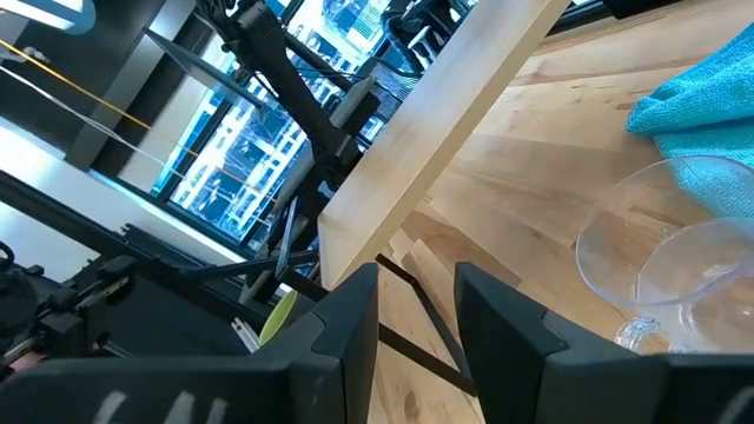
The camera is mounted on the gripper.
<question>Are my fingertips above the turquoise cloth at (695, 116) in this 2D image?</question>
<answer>No.</answer>
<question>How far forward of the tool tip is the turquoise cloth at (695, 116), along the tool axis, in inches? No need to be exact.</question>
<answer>I'd say 6 in.</answer>
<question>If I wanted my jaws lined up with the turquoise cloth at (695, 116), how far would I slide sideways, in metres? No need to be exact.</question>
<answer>Approximately 0.20 m to the right.</answer>
